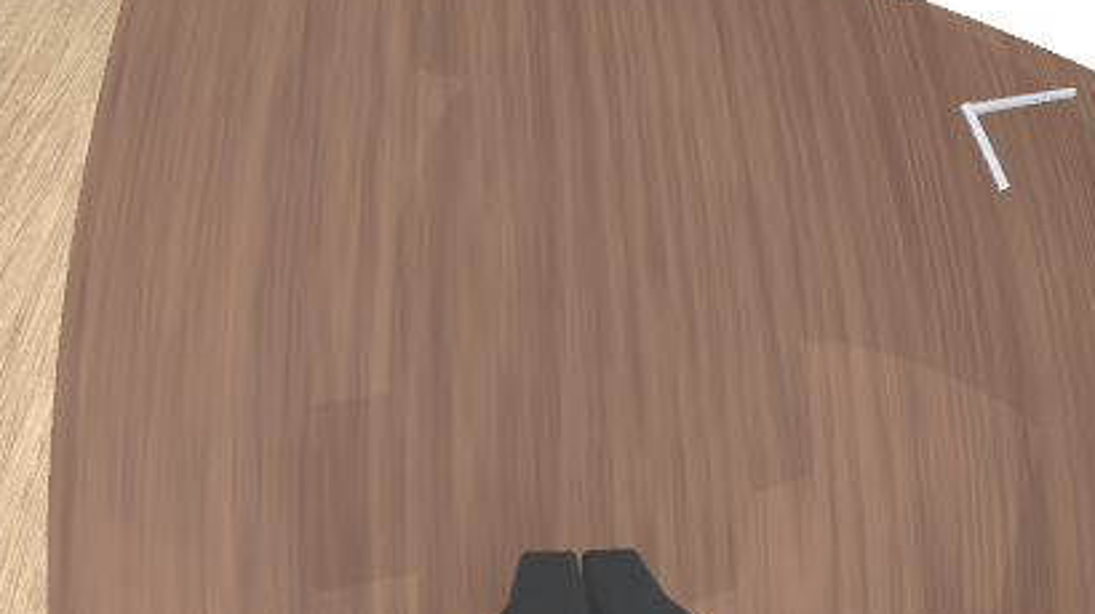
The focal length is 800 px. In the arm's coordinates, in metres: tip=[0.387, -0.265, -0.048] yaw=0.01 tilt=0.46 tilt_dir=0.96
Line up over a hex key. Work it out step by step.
Hex key: pixel (978, 132)
Going straight down, the gripper lands at: (564, 601)
Error right in the image ≈ 0.128 m
Error up in the image ≈ 0.112 m
Image right, in the arm's axes = (cos(yaw), sin(yaw)) = (cos(0.01), sin(0.01)) = (1.000, 0.010)
Image up, in the arm's axes = (-sin(yaw), cos(yaw)) = (-0.010, 1.000)
Move = error right × image right + error up × image up = 0.128 × (1.000, 0.010) + 0.112 × (-0.010, 1.000) = (0.127, 0.113) m
Target = tip + move = (0.387, -0.265) + (0.127, 0.113) = (0.514, -0.152) m
Distance to move = √(0.127² + 0.113²) = 0.170 m
Already lined up (within 0.02 m)? 0.170 ≥ 0.02, so no
